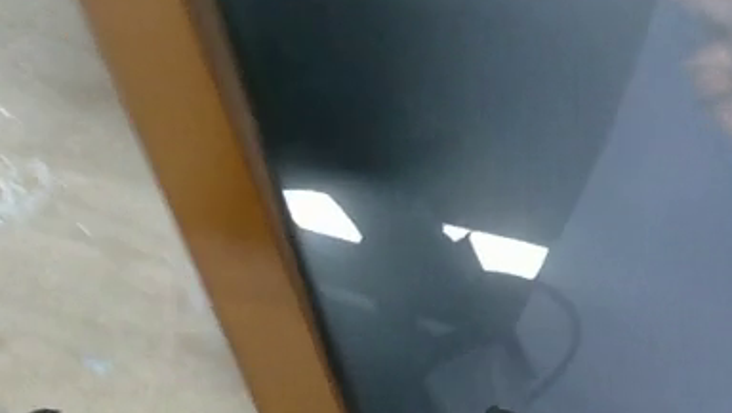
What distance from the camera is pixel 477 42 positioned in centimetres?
18.8

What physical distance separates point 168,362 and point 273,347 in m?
0.042

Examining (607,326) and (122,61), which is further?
(607,326)

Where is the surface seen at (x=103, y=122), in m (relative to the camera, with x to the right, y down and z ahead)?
(-0.062, -0.020, 0.194)

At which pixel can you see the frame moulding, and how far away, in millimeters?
(222, 238), 184 millimeters

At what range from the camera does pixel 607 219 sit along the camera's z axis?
20.6 centimetres

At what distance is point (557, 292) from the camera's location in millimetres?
213

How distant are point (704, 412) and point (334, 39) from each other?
0.467 feet

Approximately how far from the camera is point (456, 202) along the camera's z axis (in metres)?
0.202

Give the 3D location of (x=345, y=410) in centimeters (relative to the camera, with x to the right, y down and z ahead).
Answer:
(-0.6, 5.6, 22.5)

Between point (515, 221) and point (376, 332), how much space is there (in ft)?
0.148

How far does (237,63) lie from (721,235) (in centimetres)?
12.3

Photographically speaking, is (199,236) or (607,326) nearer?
(199,236)

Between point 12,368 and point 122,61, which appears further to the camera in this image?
point 12,368

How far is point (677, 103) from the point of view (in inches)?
7.70

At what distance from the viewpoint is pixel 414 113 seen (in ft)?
0.634

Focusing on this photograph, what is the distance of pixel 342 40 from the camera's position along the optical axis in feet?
0.610

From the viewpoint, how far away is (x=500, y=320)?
21.5 centimetres
